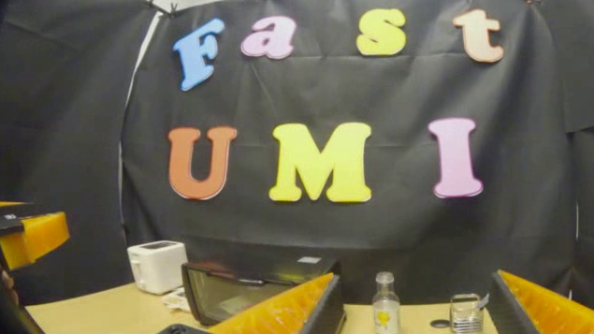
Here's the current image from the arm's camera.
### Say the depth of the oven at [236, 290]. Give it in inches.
24.4 inches

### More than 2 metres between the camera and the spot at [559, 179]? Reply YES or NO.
NO

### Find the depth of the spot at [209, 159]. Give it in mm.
1140 millimetres

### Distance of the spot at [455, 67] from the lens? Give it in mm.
903 millimetres

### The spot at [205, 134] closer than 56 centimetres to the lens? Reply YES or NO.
NO

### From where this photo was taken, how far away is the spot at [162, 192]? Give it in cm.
112.7 centimetres

